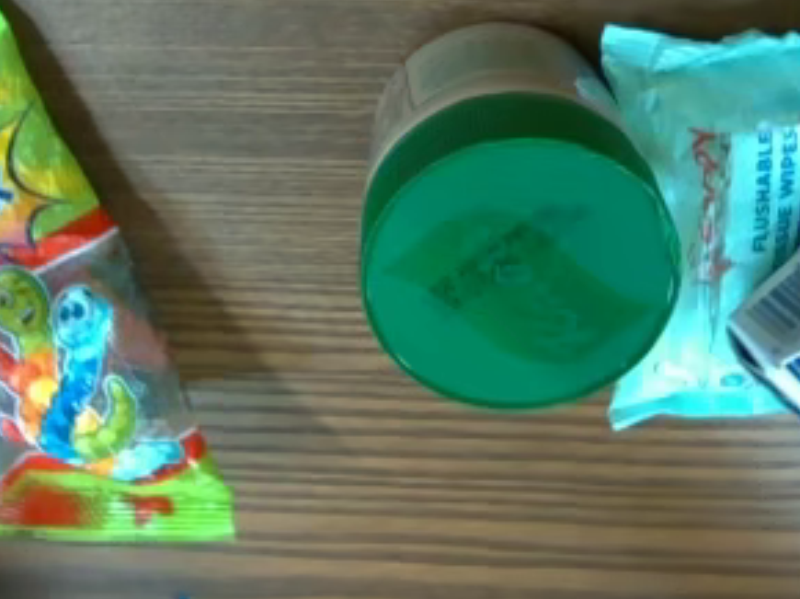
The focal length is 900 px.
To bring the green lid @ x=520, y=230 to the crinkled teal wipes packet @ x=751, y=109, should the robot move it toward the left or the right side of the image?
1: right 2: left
1
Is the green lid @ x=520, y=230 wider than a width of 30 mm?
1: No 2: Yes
2
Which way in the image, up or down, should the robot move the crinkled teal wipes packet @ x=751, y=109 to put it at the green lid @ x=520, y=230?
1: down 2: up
1
